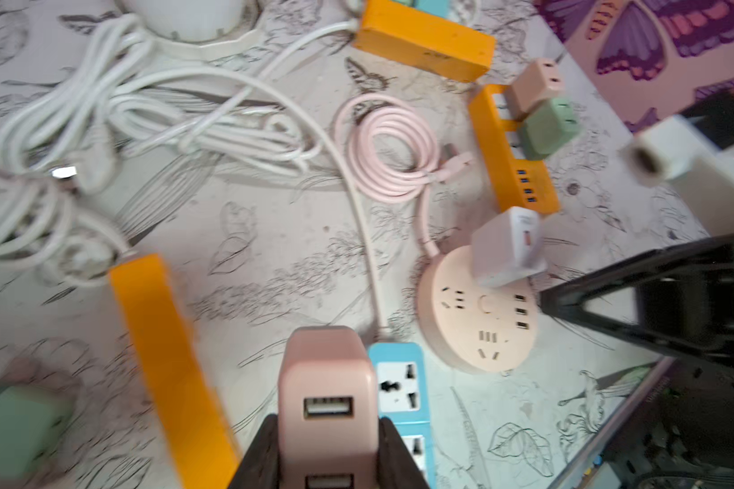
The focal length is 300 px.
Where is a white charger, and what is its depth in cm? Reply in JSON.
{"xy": [504, 250], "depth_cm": 24.3}
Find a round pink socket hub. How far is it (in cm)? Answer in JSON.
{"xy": [477, 319], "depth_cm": 26.7}
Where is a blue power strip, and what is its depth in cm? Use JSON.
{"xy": [397, 371], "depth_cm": 23.8}
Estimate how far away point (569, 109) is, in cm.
30.1
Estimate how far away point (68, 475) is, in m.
0.199
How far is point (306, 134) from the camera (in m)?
0.312
